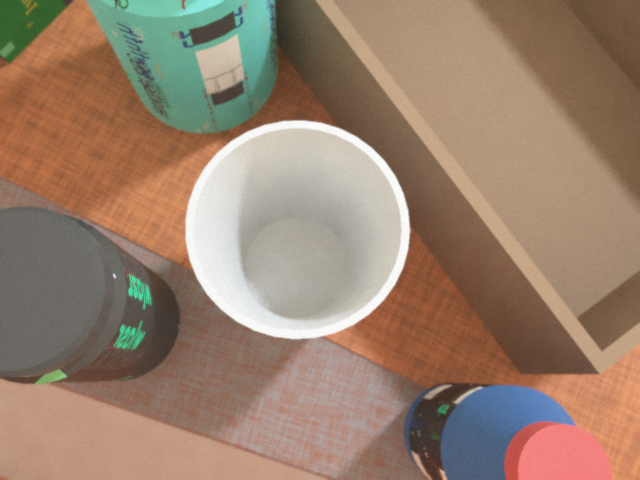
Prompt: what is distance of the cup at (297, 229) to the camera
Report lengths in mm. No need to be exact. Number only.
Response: 348

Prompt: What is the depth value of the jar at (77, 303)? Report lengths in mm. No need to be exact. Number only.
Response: 204

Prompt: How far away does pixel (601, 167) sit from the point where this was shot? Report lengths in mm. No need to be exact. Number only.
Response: 365

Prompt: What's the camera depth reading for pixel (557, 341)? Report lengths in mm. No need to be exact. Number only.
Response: 271

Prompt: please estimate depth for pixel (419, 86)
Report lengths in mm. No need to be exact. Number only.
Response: 371

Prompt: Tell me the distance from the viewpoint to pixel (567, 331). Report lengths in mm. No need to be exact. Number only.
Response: 257

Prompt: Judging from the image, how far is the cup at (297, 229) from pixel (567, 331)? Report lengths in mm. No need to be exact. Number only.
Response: 152

